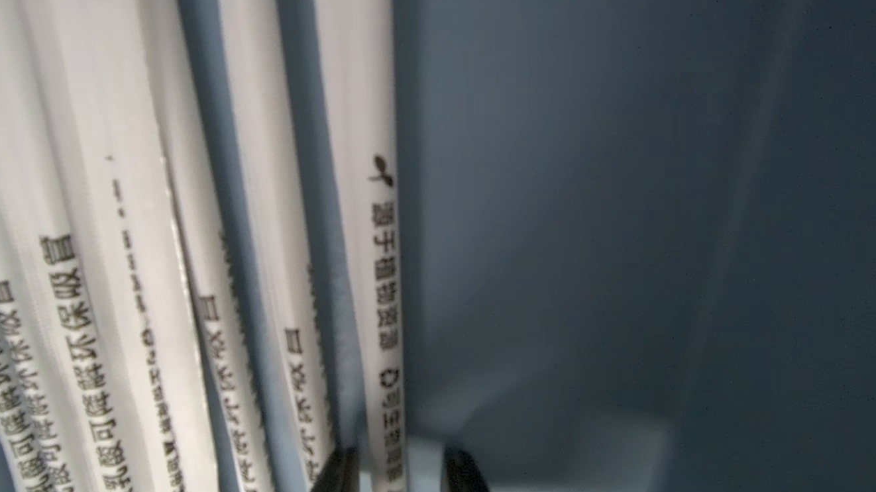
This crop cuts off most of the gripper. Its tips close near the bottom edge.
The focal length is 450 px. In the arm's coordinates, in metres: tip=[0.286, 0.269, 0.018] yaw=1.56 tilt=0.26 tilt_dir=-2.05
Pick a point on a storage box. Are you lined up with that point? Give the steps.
Storage box: at (690, 163)
Going straight down, the gripper lands at: (415, 470)
Gap right in the picture: about 0.041 m
Gap up in the picture: about 0.064 m
Picture right, in the arm's axes = (cos(yaw), sin(yaw)) = (cos(1.56), sin(1.56)) = (0.011, 1.000)
Picture up, in the arm's axes = (-sin(yaw), cos(yaw)) = (-1.000, 0.011)
Move = gap right * picture right + gap up * picture up = 0.041 * (0.011, 1.000) + 0.064 * (-1.000, 0.011) = (-0.064, 0.042) m
Target = tip + move = (0.286, 0.269) + (-0.064, 0.042) = (0.222, 0.311) m
Distance to move = sqrt((-0.064)^2 + 0.042^2) = 0.077 m
Lined up (within 0.02 m)? 0.077 >= 0.02, so no
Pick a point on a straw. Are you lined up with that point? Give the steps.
Straw: at (380, 265)
Going straight down, the gripper lands at: (415, 470)
Gap right in the picture: about -0.006 m
Gap up in the picture: about 0.047 m
Picture right, in the arm's axes = (cos(yaw), sin(yaw)) = (cos(1.56), sin(1.56)) = (0.011, 1.000)
Picture up, in the arm's axes = (-sin(yaw), cos(yaw)) = (-1.000, 0.011)
Move = gap right * picture right + gap up * picture up = -0.006 * (0.011, 1.000) + 0.047 * (-1.000, 0.011) = (-0.047, -0.005) m
Target = tip + move = (0.286, 0.269) + (-0.047, -0.005) = (0.239, 0.264) m
Distance to move = sqrt((-0.047)^2 + (-0.005)^2) = 0.047 m
Lined up (within 0.02 m)? 0.047 >= 0.02, so no
